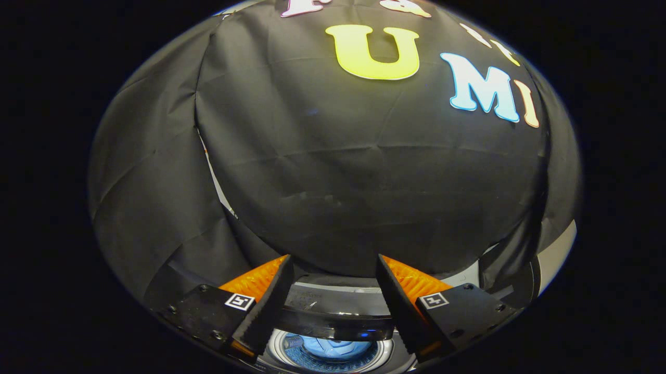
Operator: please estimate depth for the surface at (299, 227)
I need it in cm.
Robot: Approximately 67.0 cm.
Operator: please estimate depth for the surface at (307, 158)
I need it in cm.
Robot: Approximately 53.4 cm.
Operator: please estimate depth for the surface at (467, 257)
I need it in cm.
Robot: Approximately 78.8 cm.
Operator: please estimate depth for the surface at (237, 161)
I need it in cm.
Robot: Approximately 47.0 cm.
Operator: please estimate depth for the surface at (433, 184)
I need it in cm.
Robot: Approximately 58.2 cm.
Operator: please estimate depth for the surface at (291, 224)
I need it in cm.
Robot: Approximately 65.7 cm.
